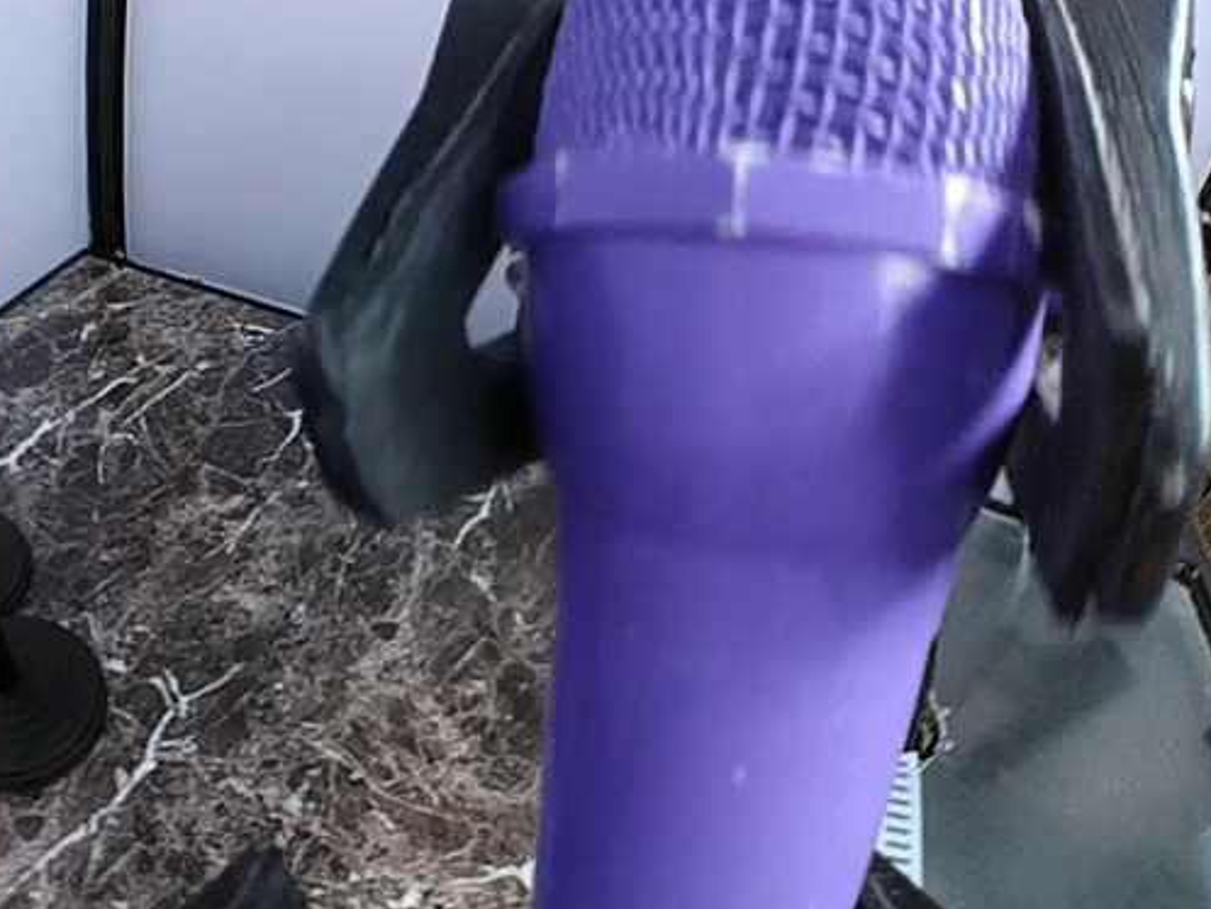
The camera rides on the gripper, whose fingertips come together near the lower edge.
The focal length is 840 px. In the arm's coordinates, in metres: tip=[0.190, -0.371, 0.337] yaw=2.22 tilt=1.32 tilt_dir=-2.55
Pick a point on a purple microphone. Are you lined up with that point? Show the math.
Purple microphone: at (776, 215)
Where the gripper would land if lowered vertically: (555, 892)
Offset right in the image: about -0.005 m, after correcting for the viewing angle (in raw pixels, the point is right of the landing spot)
Offset up in the image: about 0.006 m
Image right, in the arm's axes = (cos(yaw), sin(yaw)) = (cos(2.22), sin(2.22)) = (-0.605, 0.797)
Image up, in the arm's axes = (-sin(yaw), cos(yaw)) = (-0.797, -0.605)
Move = offset right * image right + offset up * image up = -0.005 * (-0.605, 0.797) + 0.006 * (-0.797, -0.605) = (-0.002, -0.008) m
Target = tip + move = (0.190, -0.371) + (-0.002, -0.008) = (0.188, -0.379) m
Length of the move = sqrt((-0.002)^2 + (-0.008)^2) = 0.008 m
Lined up (within 0.02 m)? 0.008 < 0.02, so yes
